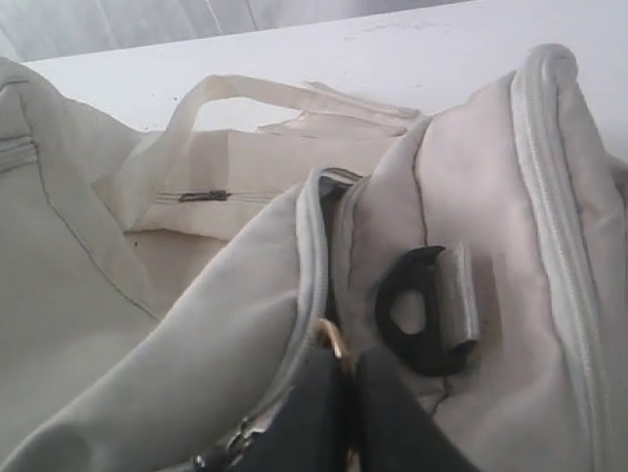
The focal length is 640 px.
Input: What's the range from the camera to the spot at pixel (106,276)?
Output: 39.3 cm
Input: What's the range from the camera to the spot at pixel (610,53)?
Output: 50.5 cm
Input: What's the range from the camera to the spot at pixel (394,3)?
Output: 74.0 cm
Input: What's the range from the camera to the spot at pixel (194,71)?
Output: 72.3 cm
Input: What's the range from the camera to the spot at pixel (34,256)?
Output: 36.7 cm
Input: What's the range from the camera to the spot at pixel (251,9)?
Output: 83.0 cm
